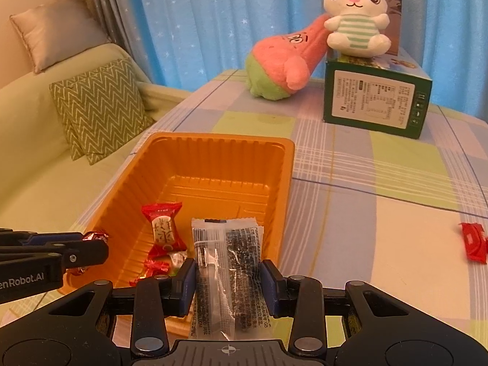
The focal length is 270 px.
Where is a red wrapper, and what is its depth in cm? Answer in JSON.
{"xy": [161, 215], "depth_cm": 31.1}
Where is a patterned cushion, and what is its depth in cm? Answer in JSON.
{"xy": [98, 104], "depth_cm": 101.7}
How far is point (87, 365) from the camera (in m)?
0.05
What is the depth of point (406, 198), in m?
0.34
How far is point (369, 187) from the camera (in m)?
0.36
